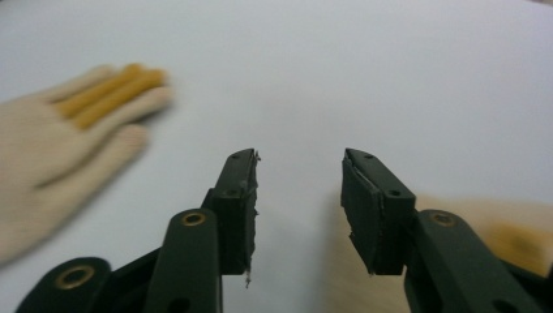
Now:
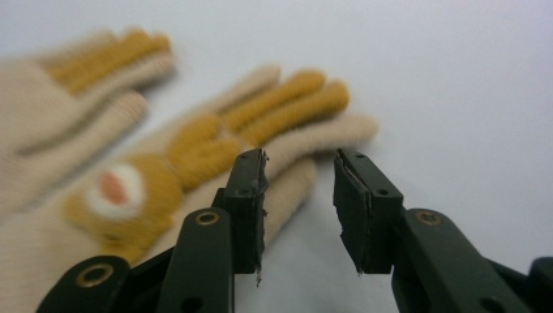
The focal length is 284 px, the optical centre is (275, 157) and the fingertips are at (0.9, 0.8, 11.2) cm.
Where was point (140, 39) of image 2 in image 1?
[140, 76]
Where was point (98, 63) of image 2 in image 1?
[101, 98]
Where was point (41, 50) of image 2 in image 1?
[45, 90]
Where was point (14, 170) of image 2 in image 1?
[33, 202]
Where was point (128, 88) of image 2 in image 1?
[130, 120]
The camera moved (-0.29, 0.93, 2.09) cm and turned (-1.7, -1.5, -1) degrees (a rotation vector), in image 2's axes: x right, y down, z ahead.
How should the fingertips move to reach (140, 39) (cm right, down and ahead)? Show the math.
Same point in image 1: (140, 76)
Lens distortion: small
Corrected for the turn = (140, 76) rotated by (1.7, 1.5, 1) degrees = (149, 66)
Parallax in y = 66 - 39 = 27 px
Pixels from centre = 66 - 157 = -91 px
Depth = (focal length * move down - pixels from centre * move ahead) / parallax = (284 * 0.93 - (-91) * 2.09) / 27 = (264.12 - (-190.19)) / 27 = 454.31 / 27 = 16.8 cm
Right of the camera = (x - centre x) * depth / focal length = (140 - 275) * 16.8 / 284 = -8.0 cm
Down from the camera = (y - centre y) * depth / focal length = (39 - 157) * 16.8 / 284 = -7.0 cm
Offset = (right, down, depth) - fingertips = (-8.0, -7.0, 16.8) - (0.9, 0.8, 11.2) = (-8.9, -7.8, 5.6) cm
Between the fingers? no
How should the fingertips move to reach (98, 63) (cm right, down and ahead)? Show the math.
Same point in image 1: (101, 98)
Lens distortion: small
Corrected for the turn = (101, 98) rotated by (1.7, 1.5, 1) degrees = (111, 87)
Parallax in y = 87 - 63 = 24 px
Pixels from centre = 87 - 157 = -70 px
Depth = (focal length * move down - pixels from centre * move ahead) / parallax = (284 * 0.93 - (-70) * 2.09) / 24 = (264.12 - (-146.3)) / 24 = 410.42 / 24 = 17.1 cm
Right of the camera = (x - centre x) * depth / focal length = (98 - 275) * 17.1 / 284 = -10.7 cm
Down from the camera = (y - centre y) * depth / focal length = (63 - 157) * 17.1 / 284 = -5.7 cm
Offset = (right, down, depth) - fingertips = (-10.7, -5.7, 17.1) - (0.9, 0.8, 11.2) = (-11.6, -6.5, 5.9) cm
Between the fingers? no
